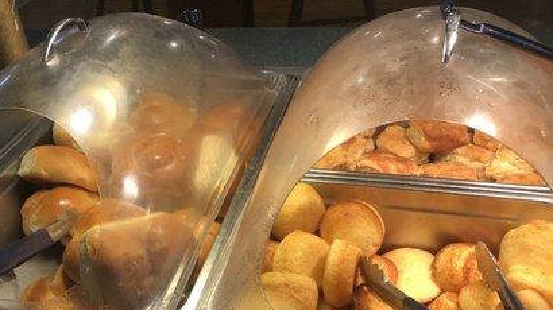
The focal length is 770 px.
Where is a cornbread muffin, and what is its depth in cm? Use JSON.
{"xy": [354, 225], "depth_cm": 81.1}
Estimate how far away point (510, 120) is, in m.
0.691
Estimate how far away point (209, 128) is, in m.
0.911
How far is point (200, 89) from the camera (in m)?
0.933
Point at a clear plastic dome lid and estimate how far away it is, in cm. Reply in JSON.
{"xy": [104, 148], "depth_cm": 81.0}
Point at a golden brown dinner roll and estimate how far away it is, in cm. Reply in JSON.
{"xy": [131, 260], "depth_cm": 77.4}
